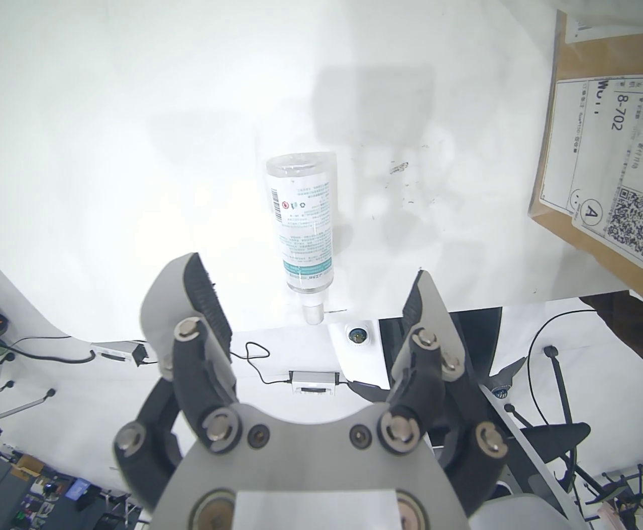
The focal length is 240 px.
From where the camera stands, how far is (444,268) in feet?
0.691

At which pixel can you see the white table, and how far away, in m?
(151, 126), 0.157 m

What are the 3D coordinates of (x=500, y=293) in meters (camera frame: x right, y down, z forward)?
(0.179, 0.024, 0.223)

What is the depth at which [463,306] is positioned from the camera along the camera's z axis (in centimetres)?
23.5

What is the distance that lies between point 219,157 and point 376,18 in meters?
0.124

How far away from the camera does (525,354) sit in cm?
68.0

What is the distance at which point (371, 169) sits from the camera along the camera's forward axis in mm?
167

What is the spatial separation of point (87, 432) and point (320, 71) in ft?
11.255

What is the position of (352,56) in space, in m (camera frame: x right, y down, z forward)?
(0.023, -0.120, 0.132)

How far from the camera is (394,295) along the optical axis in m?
0.231

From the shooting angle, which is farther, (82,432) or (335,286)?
(82,432)

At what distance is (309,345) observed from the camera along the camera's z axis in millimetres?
1249

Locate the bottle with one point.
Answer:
(302, 230)

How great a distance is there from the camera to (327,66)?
135 mm

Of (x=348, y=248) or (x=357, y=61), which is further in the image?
(x=348, y=248)

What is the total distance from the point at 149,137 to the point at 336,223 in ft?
0.482

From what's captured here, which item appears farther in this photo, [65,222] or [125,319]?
[125,319]

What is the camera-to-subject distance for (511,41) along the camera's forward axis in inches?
4.73

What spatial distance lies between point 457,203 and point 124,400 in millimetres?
2411
